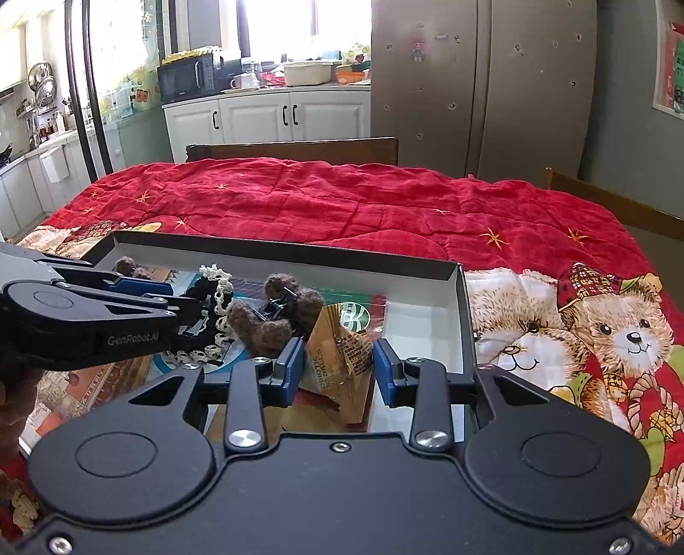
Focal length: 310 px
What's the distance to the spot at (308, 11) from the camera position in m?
1.53 m

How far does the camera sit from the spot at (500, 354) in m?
0.19 m

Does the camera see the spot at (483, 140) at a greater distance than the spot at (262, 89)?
No

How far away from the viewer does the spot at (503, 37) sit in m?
0.81 m

